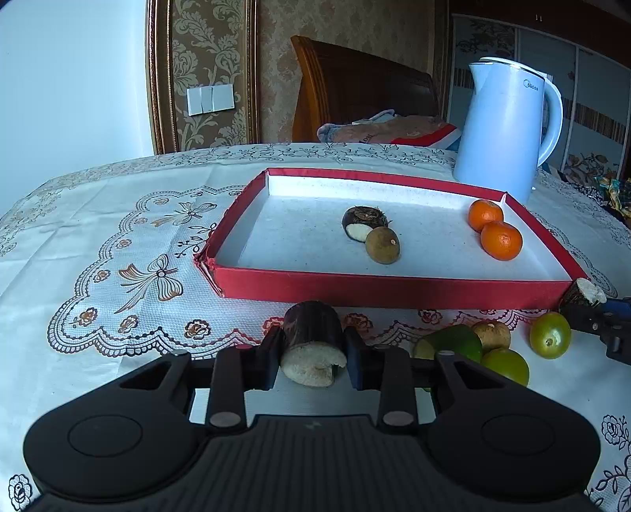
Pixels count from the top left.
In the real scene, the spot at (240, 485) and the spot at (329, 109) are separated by 130 cm, point to point.
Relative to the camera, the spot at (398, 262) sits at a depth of 24 cm.
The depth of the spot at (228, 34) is 73 cm.
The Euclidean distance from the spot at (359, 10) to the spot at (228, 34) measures 97 cm.
